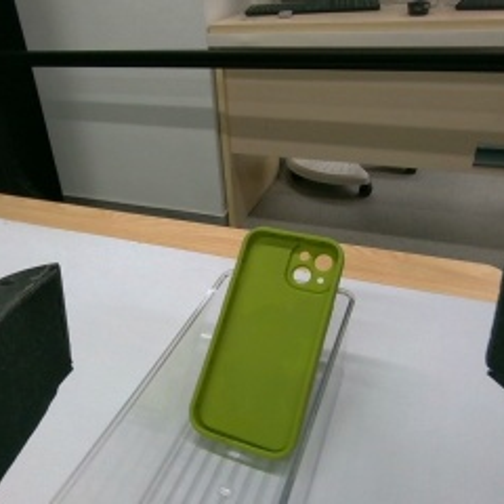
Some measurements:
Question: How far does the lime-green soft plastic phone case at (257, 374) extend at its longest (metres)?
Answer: 0.151 metres

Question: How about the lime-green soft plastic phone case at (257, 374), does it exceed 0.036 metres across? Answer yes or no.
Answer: yes

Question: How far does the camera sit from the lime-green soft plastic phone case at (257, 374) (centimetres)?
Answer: 31.0 centimetres

